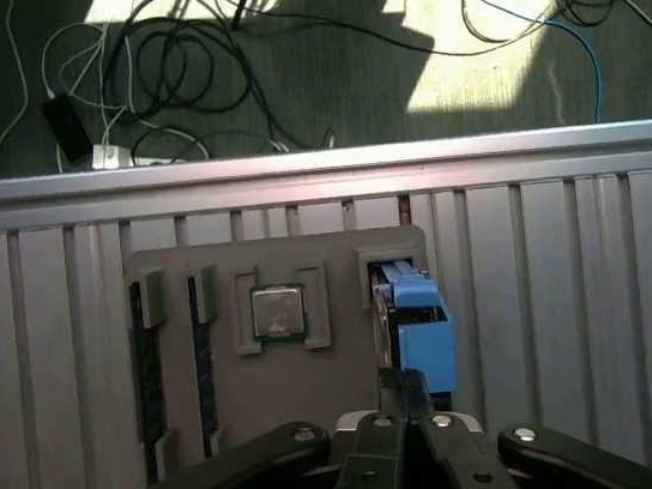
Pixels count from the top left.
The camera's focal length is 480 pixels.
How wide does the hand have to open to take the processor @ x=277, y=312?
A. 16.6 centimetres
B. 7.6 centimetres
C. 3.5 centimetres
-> C
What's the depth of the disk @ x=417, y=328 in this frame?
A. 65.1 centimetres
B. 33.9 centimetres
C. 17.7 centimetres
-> C
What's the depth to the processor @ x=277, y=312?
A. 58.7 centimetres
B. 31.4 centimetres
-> B
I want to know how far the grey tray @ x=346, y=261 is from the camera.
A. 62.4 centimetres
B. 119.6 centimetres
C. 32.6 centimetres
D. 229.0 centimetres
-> C
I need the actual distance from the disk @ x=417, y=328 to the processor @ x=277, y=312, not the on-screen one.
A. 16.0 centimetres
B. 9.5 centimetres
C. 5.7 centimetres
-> A
